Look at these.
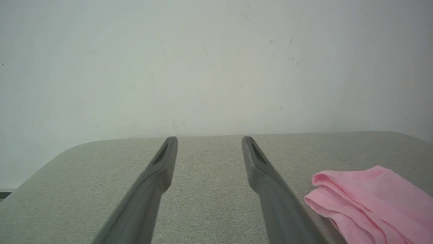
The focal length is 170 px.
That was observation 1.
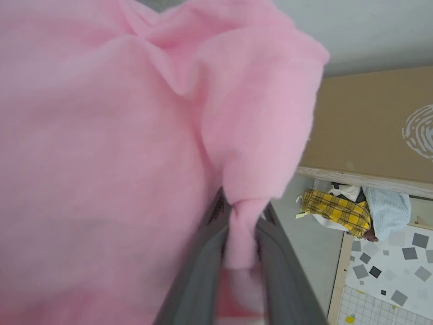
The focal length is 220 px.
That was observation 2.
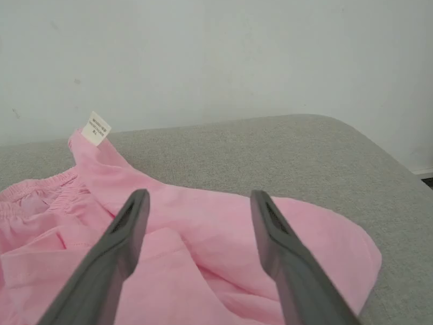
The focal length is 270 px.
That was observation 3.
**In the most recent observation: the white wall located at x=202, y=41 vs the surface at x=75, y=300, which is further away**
the white wall located at x=202, y=41

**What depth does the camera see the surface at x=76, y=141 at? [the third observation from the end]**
about 24.2 inches

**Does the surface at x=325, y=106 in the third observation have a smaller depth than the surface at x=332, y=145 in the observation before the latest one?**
no

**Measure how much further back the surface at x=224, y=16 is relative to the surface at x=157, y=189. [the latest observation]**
about 7.5 inches

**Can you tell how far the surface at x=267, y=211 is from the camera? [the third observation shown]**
about 3.7 inches

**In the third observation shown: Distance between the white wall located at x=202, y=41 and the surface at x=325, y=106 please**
about 11.8 inches

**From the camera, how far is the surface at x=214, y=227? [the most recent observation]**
about 7.8 inches

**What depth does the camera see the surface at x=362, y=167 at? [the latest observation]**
about 13.1 inches

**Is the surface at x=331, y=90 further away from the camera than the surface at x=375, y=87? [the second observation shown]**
yes

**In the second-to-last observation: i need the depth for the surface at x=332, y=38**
about 18.9 inches

